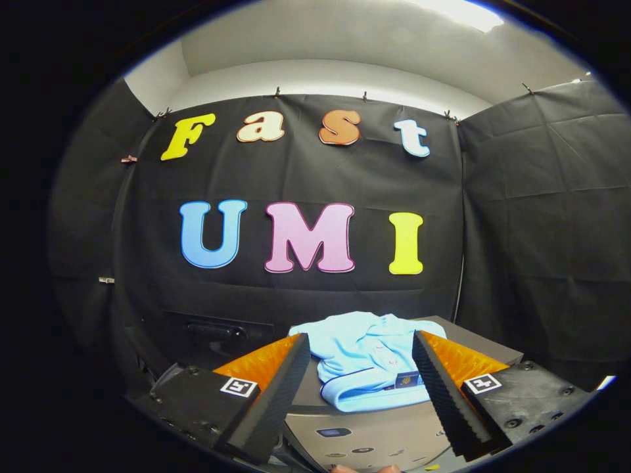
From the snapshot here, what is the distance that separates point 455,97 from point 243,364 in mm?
2060

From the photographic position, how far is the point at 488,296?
2.163 feet

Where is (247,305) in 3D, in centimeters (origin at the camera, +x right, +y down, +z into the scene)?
(-26.2, 28.1, 73.5)

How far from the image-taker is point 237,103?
0.896 m

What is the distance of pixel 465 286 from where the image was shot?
79.6cm

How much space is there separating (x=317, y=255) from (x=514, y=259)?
30.97 inches

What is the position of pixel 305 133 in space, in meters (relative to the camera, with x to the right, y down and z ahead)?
(-0.067, -0.533, 0.881)

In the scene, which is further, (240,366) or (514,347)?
(514,347)

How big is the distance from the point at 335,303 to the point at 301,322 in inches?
6.04

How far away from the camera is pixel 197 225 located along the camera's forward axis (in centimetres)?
77.7

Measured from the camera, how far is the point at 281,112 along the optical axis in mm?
898

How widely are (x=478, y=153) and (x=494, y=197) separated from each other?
0.982 feet

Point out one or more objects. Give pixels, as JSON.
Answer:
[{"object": "clothes", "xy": [366, 361]}, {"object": "closed lid", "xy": [461, 338]}, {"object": "washer", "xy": [363, 437]}]

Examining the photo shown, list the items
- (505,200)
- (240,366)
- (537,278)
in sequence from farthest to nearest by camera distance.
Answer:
(505,200) > (537,278) > (240,366)

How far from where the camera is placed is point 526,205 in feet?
1.713

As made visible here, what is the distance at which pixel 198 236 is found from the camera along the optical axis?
0.769m

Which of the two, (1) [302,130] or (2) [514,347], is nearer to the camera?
(2) [514,347]

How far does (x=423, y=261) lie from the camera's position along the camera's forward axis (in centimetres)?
81.4
